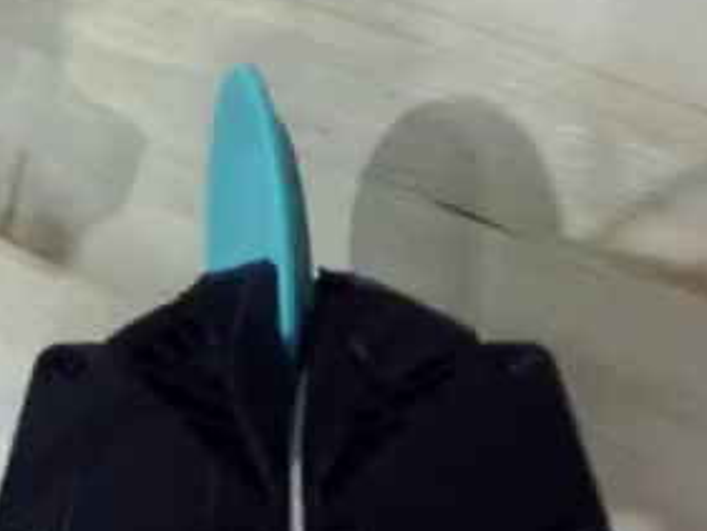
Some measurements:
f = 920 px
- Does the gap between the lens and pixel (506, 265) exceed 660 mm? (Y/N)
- N
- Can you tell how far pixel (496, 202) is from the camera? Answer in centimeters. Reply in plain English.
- The z-distance from the camera to pixel (496, 202) is 35.6 cm.
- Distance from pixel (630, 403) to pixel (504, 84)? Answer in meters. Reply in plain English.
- In the real scene, pixel (504, 84) and pixel (630, 403) are separated by 0.126 m, point to point.
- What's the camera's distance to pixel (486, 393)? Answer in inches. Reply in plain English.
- The estimated depth of pixel (486, 393) from the camera is 5.7 in.
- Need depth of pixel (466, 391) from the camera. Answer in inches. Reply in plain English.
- In camera coordinates, pixel (466, 391) has a depth of 5.7 in.
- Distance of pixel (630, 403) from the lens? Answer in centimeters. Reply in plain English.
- Pixel (630, 403) sits 34.3 cm from the camera.
